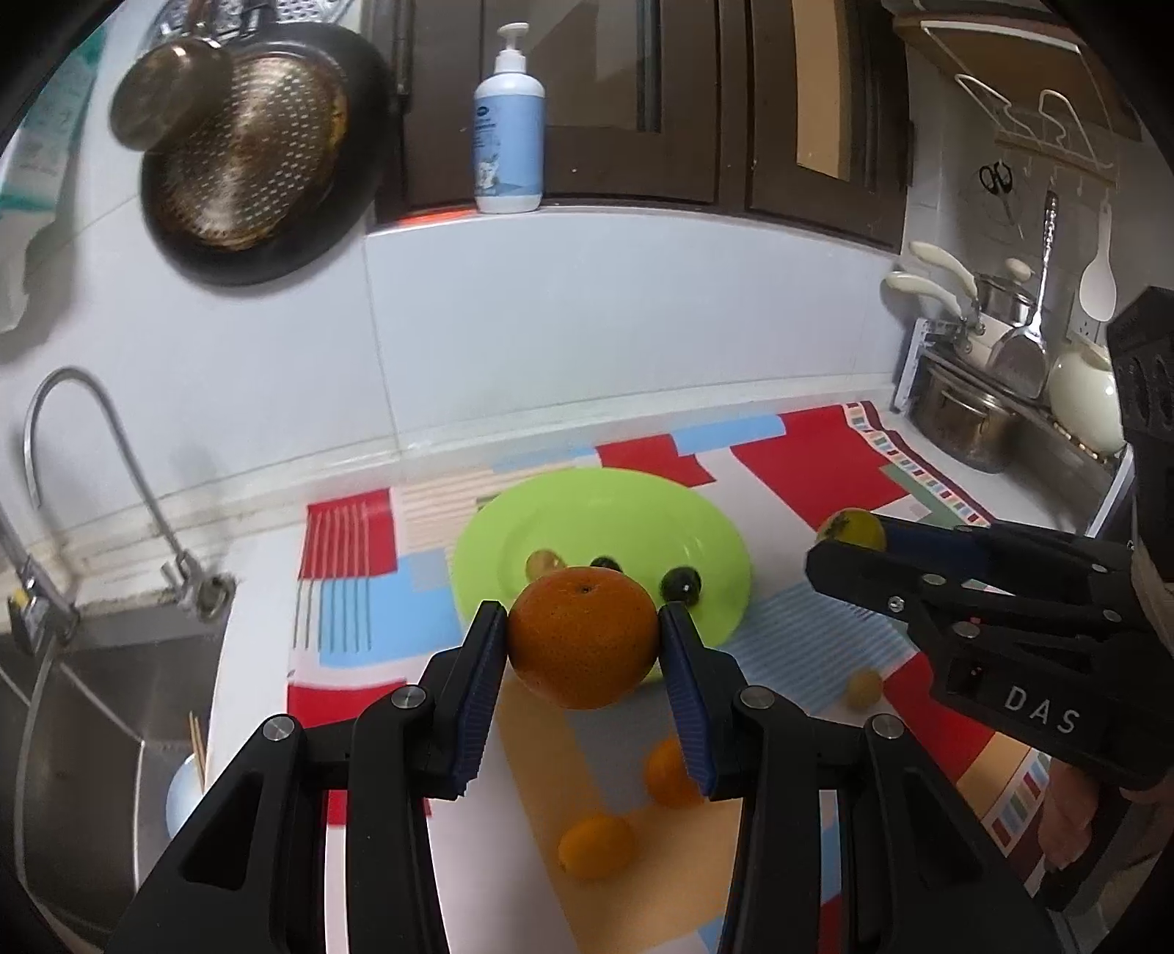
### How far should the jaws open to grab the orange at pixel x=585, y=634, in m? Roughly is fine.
0.04m

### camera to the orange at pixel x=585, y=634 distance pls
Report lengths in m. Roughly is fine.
0.10m

